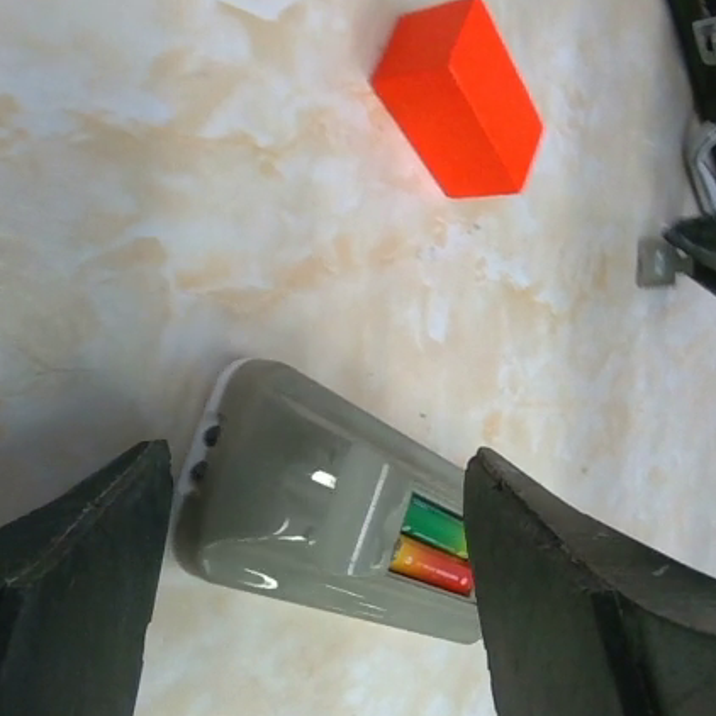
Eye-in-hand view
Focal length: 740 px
The real width of the little red block at pixel 450,90 is roughly 34 mm.
End to end, the little red block at pixel 450,90 spans about 56 mm.
The depth of the little red block at pixel 450,90 is 186 mm.
